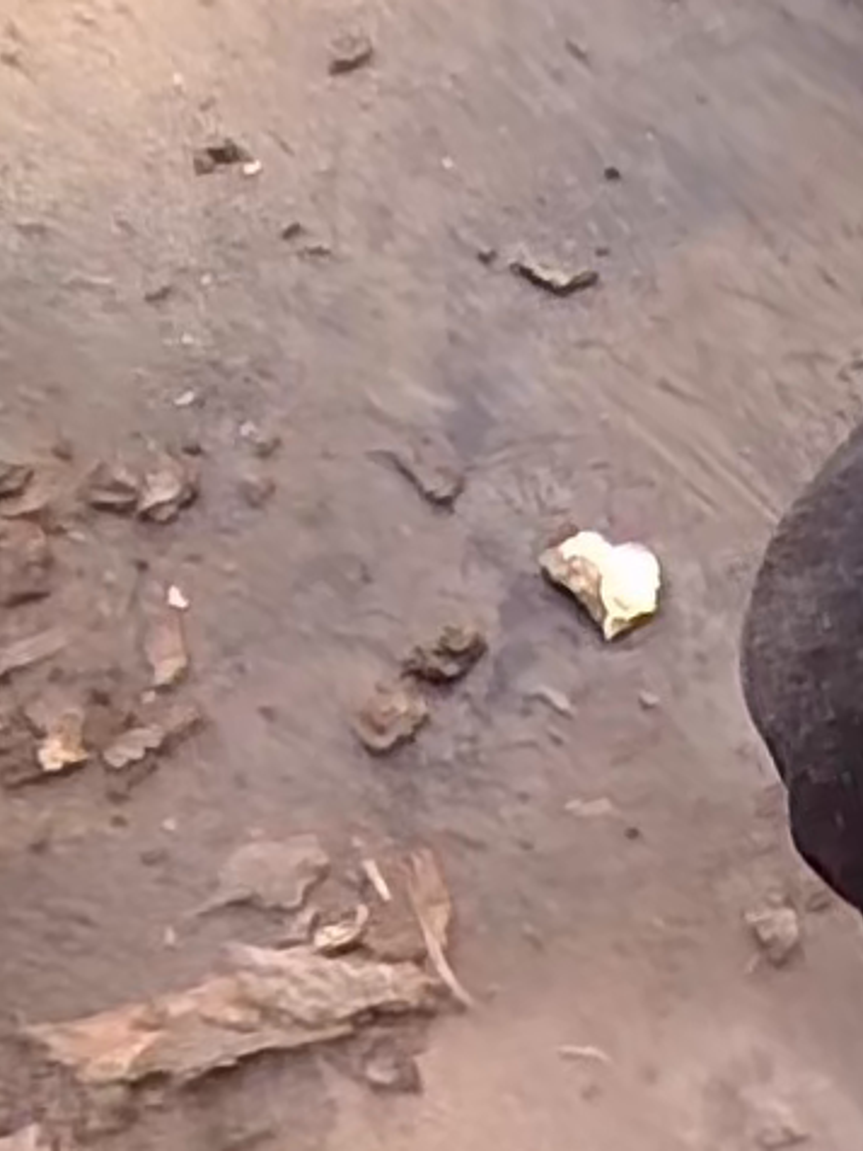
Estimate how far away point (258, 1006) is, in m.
0.665
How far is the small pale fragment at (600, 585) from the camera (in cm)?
80.4
